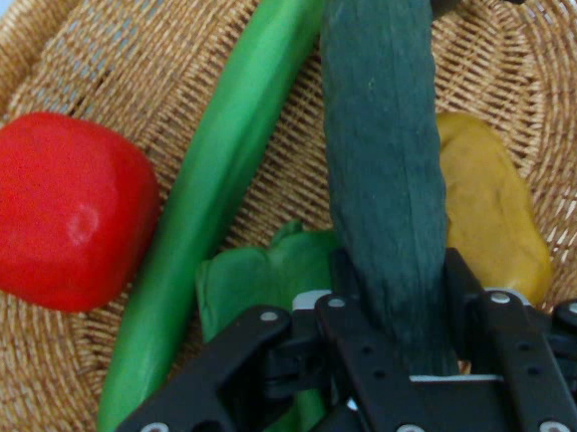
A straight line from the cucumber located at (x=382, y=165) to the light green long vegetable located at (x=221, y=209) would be 110mm long.
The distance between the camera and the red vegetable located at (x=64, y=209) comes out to 226mm.
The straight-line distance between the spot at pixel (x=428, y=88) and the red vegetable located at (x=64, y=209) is 138mm.
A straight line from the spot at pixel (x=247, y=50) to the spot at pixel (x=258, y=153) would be 48mm long.
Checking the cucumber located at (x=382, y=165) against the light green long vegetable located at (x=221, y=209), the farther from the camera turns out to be the light green long vegetable.
